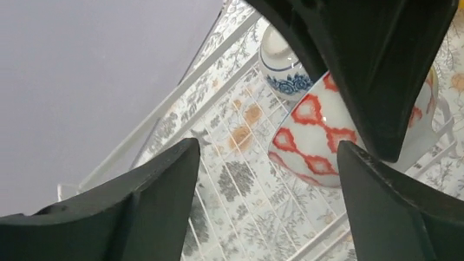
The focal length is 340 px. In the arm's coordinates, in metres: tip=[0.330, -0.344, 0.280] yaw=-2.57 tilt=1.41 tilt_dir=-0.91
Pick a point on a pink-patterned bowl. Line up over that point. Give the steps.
Pink-patterned bowl: at (307, 138)
Going straight down, the gripper lands at: (297, 167)
Error right in the image ≈ 0.010 m
Error up in the image ≈ 0.010 m
Image right, in the arm's axes = (cos(yaw), sin(yaw)) = (cos(-2.57), sin(-2.57)) = (-0.841, -0.541)
Image up, in the arm's axes = (-sin(yaw), cos(yaw)) = (0.541, -0.841)
Move = error right × image right + error up × image up = 0.010 × (-0.841, -0.541) + 0.010 × (0.541, -0.841) = (-0.003, -0.014) m
New position = tip + move = (0.330, -0.344) + (-0.003, -0.014) = (0.327, -0.358) m
Distance to move = √((-0.003)² + (-0.014)²) = 0.014 m
Lined up before moving (within 0.02 m)? 0.014 < 0.02, so yes
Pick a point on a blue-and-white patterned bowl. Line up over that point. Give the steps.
Blue-and-white patterned bowl: at (286, 76)
Going straight down, the gripper lands at: (297, 167)
Error right in the image ≈ -0.072 m
Error up in the image ≈ 0.159 m
Image right, in the arm's axes = (cos(yaw), sin(yaw)) = (cos(-2.57), sin(-2.57)) = (-0.841, -0.541)
Image up, in the arm's axes = (-sin(yaw), cos(yaw)) = (0.541, -0.841)
Move = error right × image right + error up × image up = -0.072 × (-0.841, -0.541) + 0.159 × (0.541, -0.841) = (0.147, -0.095) m
New position = tip + move = (0.330, -0.344) + (0.147, -0.095) = (0.477, -0.439) m
Distance to move = √(0.147² + (-0.095)²) = 0.175 m
Lined up before moving (within 0.02 m)? 0.175 ≥ 0.02, so no
